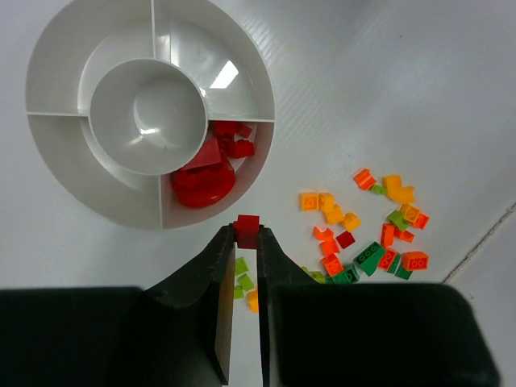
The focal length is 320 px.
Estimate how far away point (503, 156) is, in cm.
34.1
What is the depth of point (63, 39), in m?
0.19
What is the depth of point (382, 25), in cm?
28.5
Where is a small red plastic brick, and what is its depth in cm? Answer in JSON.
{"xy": [243, 148], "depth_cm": 24.3}
